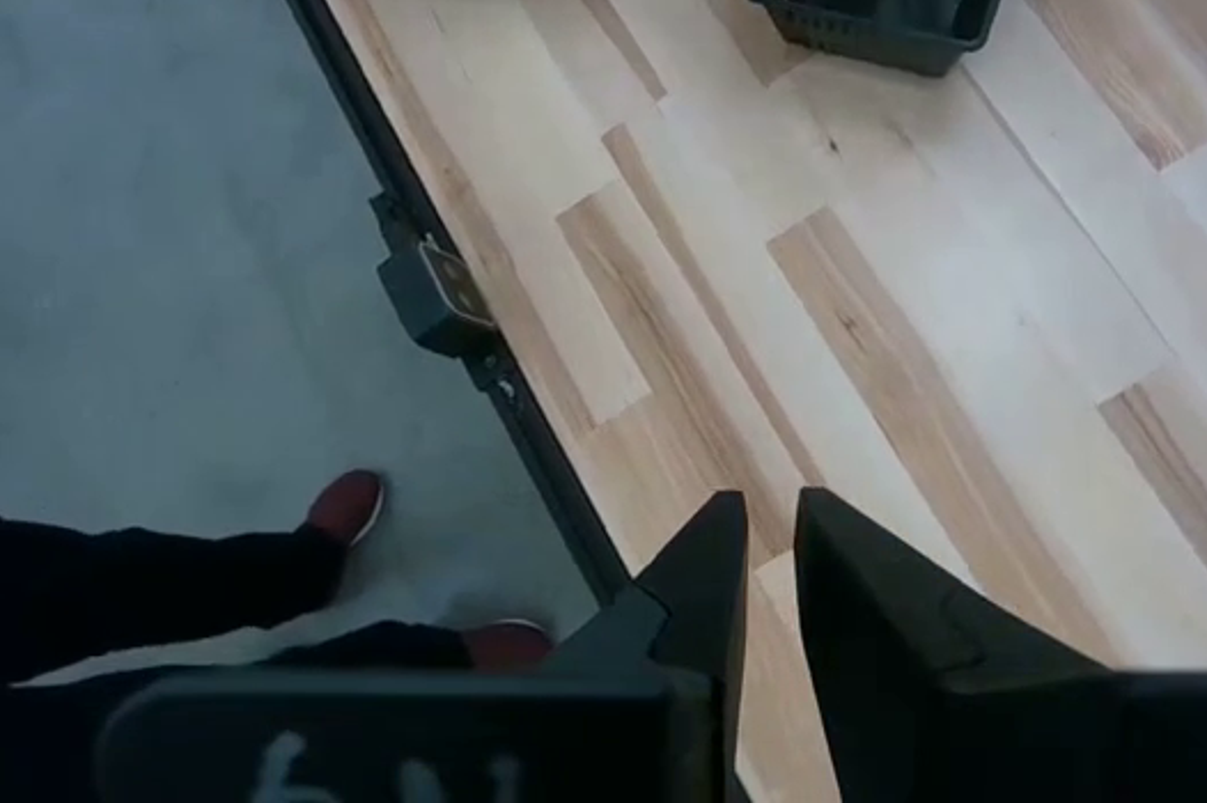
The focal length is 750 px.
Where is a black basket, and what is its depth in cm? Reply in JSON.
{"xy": [859, 24], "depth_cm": 34.2}
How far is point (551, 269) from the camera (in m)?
0.396
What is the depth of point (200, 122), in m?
1.487
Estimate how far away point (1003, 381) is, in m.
0.351
